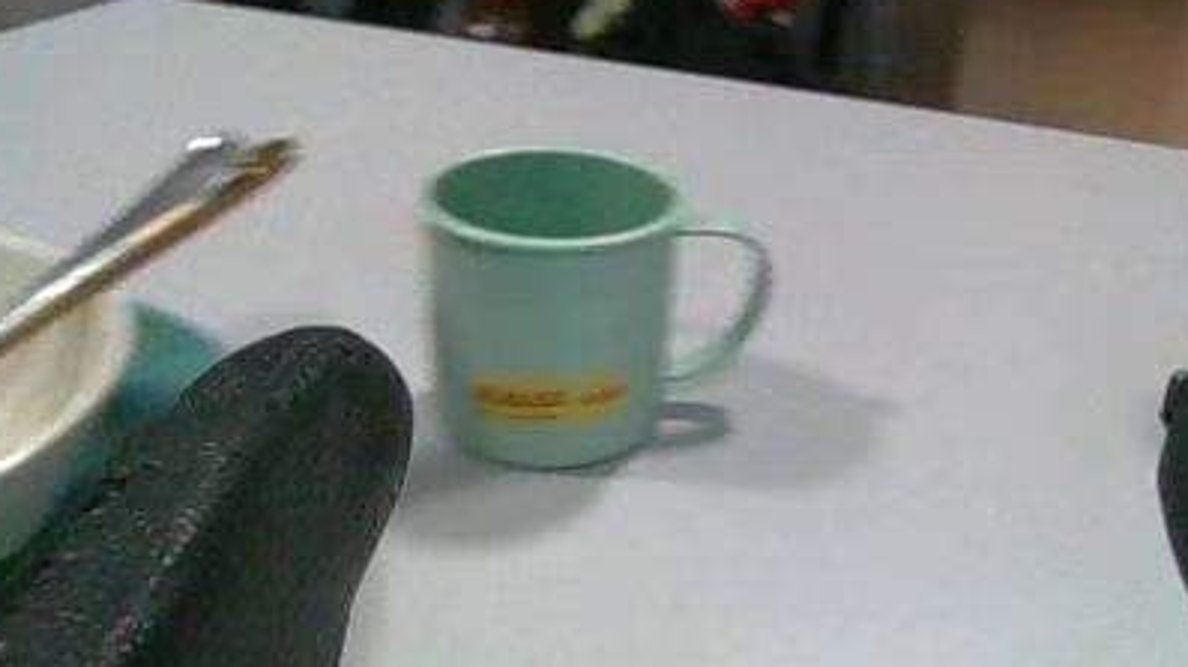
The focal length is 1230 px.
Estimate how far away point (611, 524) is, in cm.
35.6
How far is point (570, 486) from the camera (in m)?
0.37
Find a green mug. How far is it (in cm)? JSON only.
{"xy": [558, 312], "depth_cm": 35.0}
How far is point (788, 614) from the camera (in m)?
0.33
